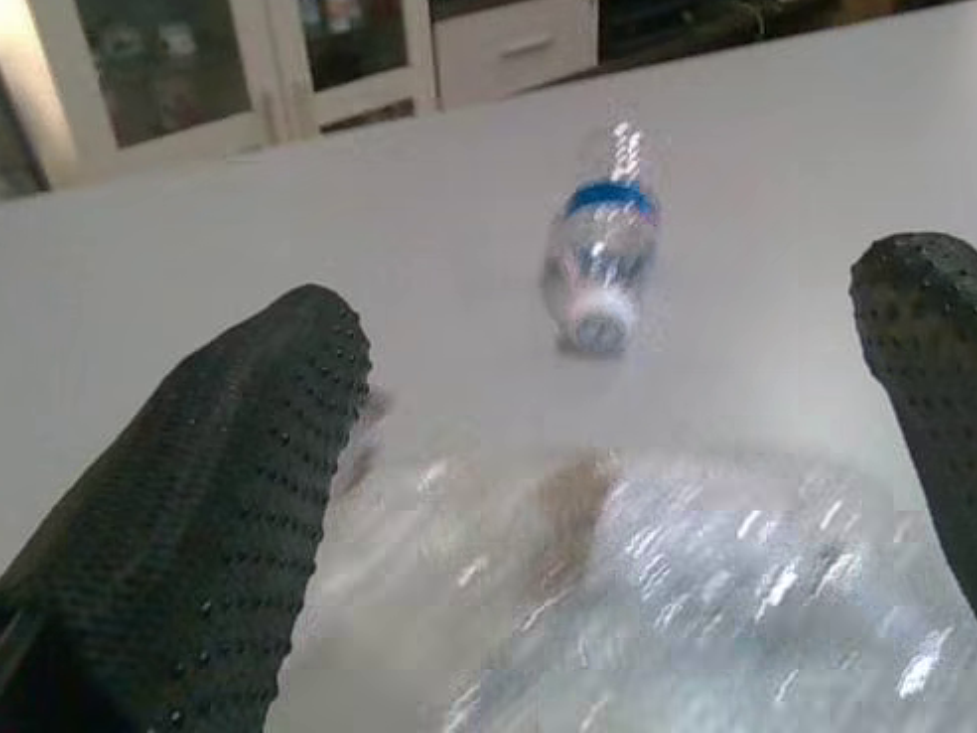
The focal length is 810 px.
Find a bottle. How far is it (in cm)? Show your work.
Position in the image: (604, 235)
Edge pixels: (555, 224), (653, 249)
Apparent size = √((653 − 555)² + (249 − 224)²) = 101 px
Real size ≈ 5.1 cm
Distance = focal length × real size / apparent size = 810 × 5.1 / 101 = 40.9 cm
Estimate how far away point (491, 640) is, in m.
0.20
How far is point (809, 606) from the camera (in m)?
0.20
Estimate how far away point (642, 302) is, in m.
0.40
